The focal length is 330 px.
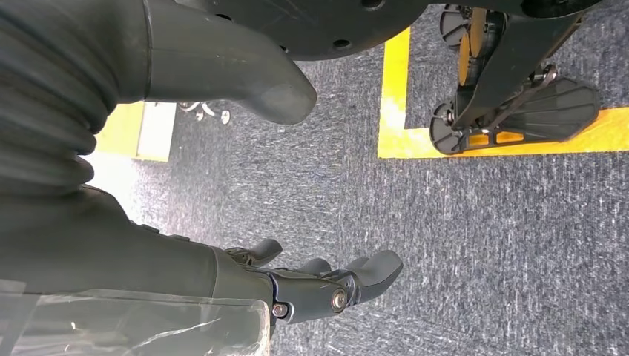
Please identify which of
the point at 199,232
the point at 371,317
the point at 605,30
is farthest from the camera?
the point at 199,232

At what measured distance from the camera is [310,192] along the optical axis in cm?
89.6

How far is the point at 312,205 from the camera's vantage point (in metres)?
0.89

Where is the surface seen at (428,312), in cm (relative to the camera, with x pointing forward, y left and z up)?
(66.2, -22.8, -27.2)

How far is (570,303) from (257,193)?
0.79 m

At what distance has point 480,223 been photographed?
61.4 centimetres

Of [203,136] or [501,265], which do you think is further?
[203,136]

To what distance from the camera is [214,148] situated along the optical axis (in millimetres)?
1214

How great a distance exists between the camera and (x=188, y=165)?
1.33 metres

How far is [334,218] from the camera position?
0.84 meters

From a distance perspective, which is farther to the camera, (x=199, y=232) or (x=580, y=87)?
(x=199, y=232)

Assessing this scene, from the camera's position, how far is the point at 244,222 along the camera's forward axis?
106.6 cm

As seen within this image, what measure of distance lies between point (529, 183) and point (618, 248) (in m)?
0.15

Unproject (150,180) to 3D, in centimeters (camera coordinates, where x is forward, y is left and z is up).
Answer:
(154.9, 76.9, -1.8)

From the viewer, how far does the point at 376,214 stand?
759mm

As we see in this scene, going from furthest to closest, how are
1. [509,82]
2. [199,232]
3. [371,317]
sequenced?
[199,232], [371,317], [509,82]

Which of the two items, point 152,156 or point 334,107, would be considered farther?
point 152,156

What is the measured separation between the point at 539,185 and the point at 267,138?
717mm

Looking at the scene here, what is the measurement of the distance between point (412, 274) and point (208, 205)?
0.79 meters

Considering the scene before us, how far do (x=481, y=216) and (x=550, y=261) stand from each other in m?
0.13

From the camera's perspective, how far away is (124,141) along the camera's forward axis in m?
1.45

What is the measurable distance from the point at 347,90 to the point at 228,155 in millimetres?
510

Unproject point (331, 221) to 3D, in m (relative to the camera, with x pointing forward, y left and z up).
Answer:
(0.843, -0.042, -0.113)
